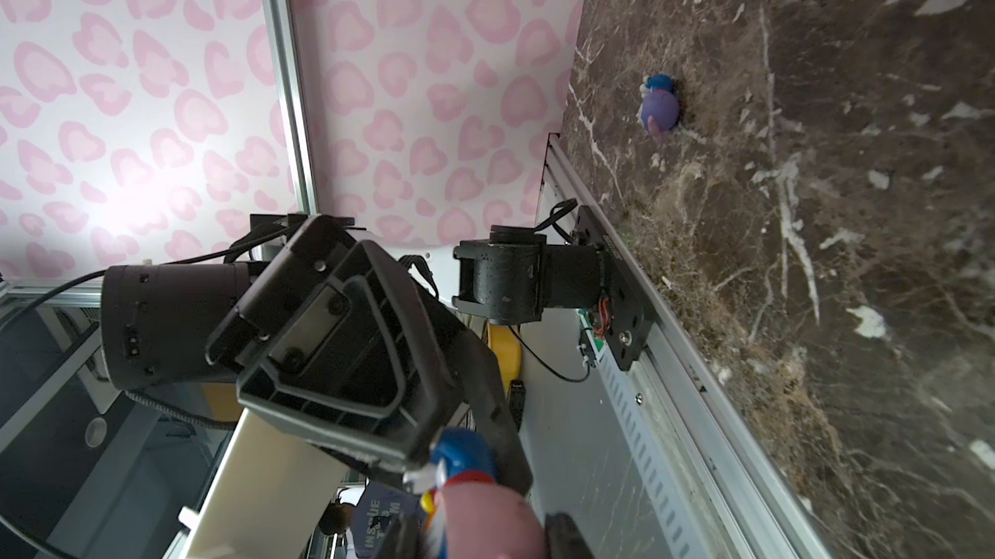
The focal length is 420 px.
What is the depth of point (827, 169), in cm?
20.2
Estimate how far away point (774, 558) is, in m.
0.23
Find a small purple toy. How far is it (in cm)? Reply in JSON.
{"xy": [662, 110], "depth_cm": 31.5}
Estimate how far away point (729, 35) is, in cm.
27.1
